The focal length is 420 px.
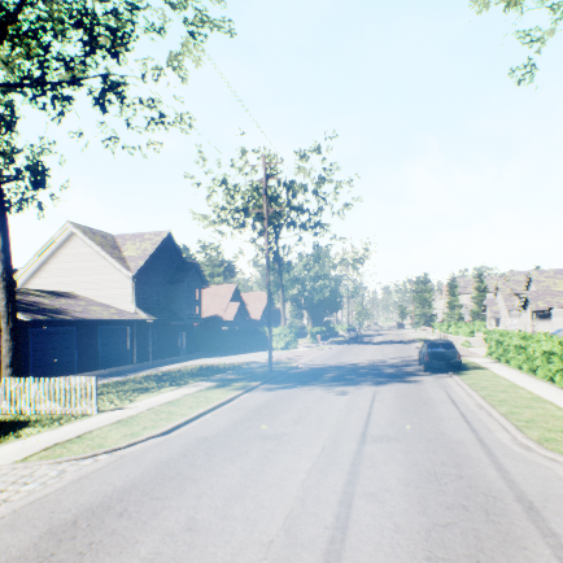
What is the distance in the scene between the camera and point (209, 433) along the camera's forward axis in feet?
35.7

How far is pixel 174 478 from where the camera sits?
7.72m

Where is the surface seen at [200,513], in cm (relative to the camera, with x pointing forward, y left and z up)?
(617, 122, -355)

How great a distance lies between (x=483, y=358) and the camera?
82.7ft

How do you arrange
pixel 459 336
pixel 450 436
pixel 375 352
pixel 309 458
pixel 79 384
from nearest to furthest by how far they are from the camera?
pixel 309 458
pixel 450 436
pixel 79 384
pixel 375 352
pixel 459 336

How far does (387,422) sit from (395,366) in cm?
1351

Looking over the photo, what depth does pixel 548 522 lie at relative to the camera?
5.10 meters

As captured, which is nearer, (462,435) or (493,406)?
(462,435)

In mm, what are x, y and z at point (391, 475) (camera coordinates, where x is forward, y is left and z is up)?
(7129, -2010, -3554)

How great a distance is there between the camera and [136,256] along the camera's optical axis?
116 ft

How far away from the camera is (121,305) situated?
33392 millimetres

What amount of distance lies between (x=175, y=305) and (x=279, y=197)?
13.5 m

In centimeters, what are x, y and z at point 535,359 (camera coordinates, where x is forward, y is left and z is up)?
(1732, -1134, -354)

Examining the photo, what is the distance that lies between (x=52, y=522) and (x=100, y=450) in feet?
11.2

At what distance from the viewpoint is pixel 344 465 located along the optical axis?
308 inches

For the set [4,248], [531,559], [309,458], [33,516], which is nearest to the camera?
[531,559]

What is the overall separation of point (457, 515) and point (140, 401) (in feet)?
42.1

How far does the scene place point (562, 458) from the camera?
719 centimetres

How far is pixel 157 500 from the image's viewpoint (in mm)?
6760

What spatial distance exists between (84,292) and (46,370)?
10559 millimetres

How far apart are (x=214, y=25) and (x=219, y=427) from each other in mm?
15842

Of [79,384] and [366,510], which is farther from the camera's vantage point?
[79,384]

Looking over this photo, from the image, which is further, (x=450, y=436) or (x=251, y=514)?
(x=450, y=436)
